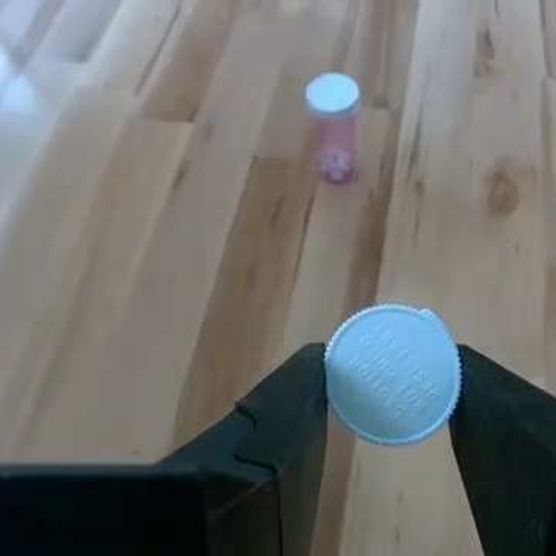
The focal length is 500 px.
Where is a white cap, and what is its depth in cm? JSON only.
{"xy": [393, 354], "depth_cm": 9.3}
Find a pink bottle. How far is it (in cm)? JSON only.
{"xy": [334, 90], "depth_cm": 24.8}
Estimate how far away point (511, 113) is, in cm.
32.3
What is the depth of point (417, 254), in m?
0.277
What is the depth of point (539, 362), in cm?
24.9
